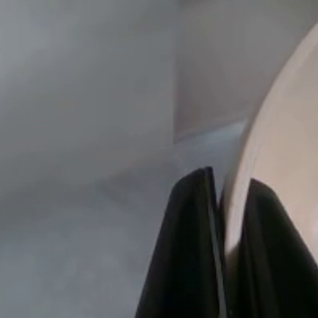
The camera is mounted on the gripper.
Which object has the greater depth, pixel (281, 34) or pixel (10, 110)?
Answer: pixel (281, 34)
Next: pixel (9, 239) or pixel (12, 84), which is closer to the camera?
Answer: pixel (12, 84)
If you stretched a string from pixel (12, 84) straight to pixel (281, 34), how long would it be?
Answer: roughly 36.5 cm
I want to know how far pixel (12, 186) is from the camera.
Answer: roughly 49.4 cm
Need depth of pixel (102, 89) from the camera.
Answer: roughly 36.5 cm
